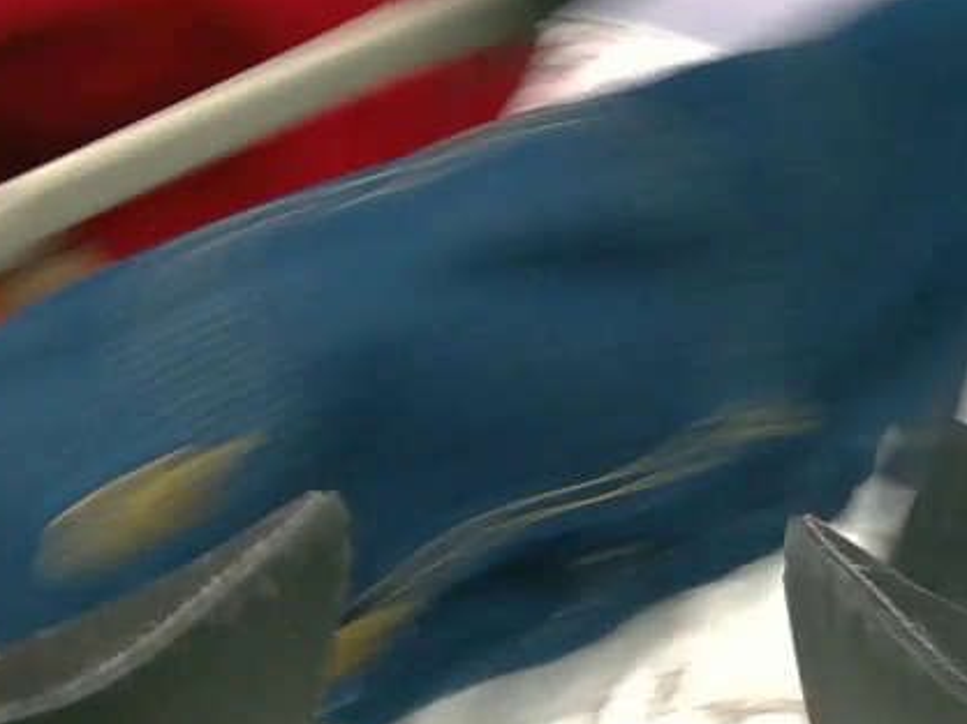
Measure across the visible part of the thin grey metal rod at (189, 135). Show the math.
Physical size: about 1.2 cm
Edge pixels: (175, 105), (203, 164)
Size in pixels = sqrt((203 - 175)^2 + (164 - 105)^2) = 65 px
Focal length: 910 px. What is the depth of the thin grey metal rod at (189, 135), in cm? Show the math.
Distance = focal length * physical size / size in pixels = 910 * 1.2 / 65 = 16.8 cm
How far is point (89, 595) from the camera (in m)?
0.197
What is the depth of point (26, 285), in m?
0.459
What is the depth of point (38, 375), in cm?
19.3
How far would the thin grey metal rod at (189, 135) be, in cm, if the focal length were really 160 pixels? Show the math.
Distance = focal length * physical size / size in pixels = 160 * 1.2 / 65 = 3.0 cm
